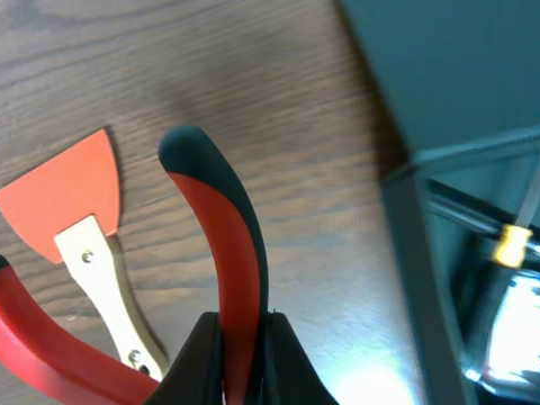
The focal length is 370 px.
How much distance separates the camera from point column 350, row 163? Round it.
Roughly 25 cm
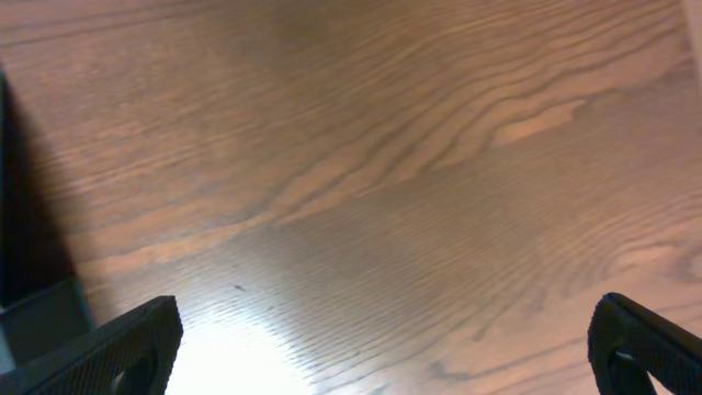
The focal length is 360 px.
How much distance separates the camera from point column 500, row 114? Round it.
Roughly 35 cm
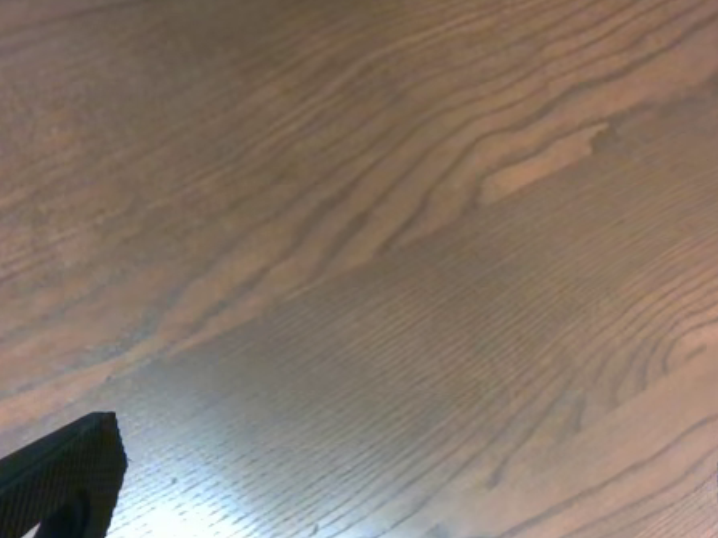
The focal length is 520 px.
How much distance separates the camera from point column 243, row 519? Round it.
Roughly 32 cm
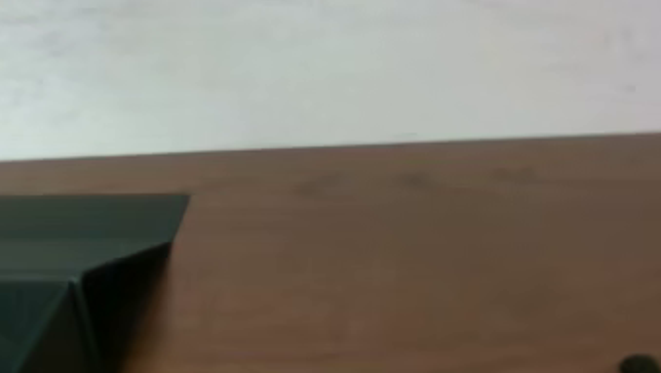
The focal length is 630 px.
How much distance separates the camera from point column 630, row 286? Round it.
Roughly 42 cm
